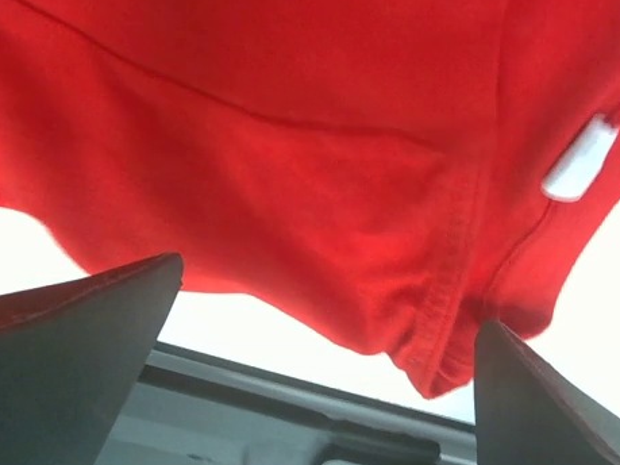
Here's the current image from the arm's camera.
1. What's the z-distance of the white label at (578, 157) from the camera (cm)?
15.3 cm
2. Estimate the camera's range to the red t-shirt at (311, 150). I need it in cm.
16.4 cm
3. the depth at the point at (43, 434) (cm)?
9.3 cm
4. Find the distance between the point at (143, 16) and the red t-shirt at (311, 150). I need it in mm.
60 mm
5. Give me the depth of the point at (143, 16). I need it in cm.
13.7 cm
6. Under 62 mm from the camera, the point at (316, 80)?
no
